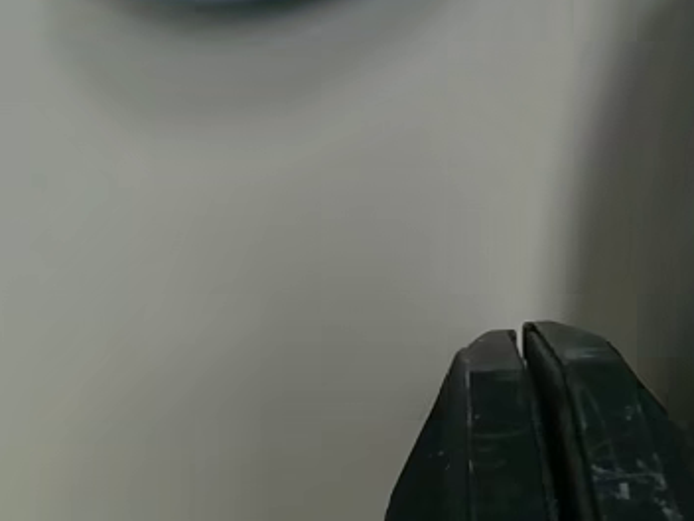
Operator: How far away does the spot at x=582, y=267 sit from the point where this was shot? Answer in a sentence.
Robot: The estimated depth of the spot at x=582, y=267 from the camera is 14.8 cm.
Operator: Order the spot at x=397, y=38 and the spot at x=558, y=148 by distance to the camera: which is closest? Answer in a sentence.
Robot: Weighing the spot at x=397, y=38 against the spot at x=558, y=148 for camera distance, the nearer is the spot at x=558, y=148.
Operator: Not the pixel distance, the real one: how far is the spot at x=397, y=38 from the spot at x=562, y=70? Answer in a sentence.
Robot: The 3D distance between the spot at x=397, y=38 and the spot at x=562, y=70 comes to 4.2 cm.
